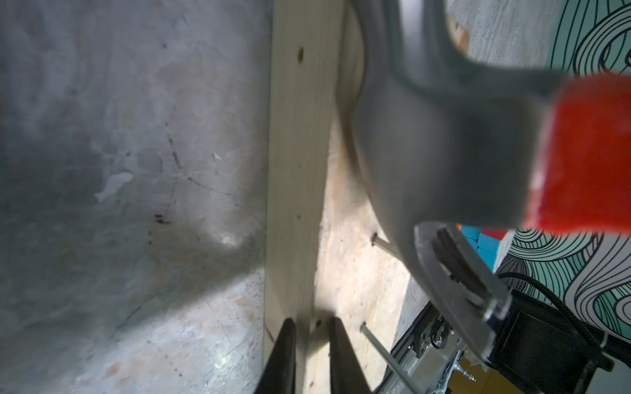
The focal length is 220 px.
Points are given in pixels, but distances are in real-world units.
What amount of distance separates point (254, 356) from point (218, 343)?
0.029 metres

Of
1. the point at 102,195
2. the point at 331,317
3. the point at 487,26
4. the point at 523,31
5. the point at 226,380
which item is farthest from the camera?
the point at 523,31

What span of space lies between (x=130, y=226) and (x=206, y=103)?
0.148ft

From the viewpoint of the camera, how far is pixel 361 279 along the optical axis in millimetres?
96

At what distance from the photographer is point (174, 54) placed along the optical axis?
0.066 meters

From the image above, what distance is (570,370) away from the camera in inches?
9.60

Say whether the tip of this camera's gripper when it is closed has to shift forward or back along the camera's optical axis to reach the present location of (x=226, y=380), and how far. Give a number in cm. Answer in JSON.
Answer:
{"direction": "forward", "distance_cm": 2.3}

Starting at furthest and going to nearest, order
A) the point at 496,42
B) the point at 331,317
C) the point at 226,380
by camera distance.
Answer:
the point at 496,42 > the point at 226,380 > the point at 331,317

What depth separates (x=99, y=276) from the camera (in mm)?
71

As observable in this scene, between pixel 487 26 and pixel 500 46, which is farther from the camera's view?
pixel 500 46

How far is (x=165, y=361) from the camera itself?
0.094 meters

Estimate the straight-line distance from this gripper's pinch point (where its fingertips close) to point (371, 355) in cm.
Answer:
6.1

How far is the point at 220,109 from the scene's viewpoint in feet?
0.254

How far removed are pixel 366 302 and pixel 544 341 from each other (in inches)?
12.33

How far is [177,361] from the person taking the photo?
9.7cm

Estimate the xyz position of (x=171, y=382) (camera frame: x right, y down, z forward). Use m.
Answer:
(-0.062, 0.076, 0.098)

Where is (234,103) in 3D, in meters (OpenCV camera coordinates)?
(-0.027, -0.033, 0.079)

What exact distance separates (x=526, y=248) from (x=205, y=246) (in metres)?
0.722

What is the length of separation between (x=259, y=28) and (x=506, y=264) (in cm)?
76.6

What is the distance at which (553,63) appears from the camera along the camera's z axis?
365 mm

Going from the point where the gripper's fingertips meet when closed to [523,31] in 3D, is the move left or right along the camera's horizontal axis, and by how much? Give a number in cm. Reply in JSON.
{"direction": "right", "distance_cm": 22.8}

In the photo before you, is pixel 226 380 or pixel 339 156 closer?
pixel 339 156

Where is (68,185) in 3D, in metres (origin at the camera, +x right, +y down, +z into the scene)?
(-0.067, -0.004, 0.061)

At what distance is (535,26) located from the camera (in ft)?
0.861

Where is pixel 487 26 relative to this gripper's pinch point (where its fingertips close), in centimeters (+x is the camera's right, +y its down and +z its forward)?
(14.7, -18.7, 8.9)

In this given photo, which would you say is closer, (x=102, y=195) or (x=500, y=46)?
(x=102, y=195)

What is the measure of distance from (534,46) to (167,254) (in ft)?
1.434
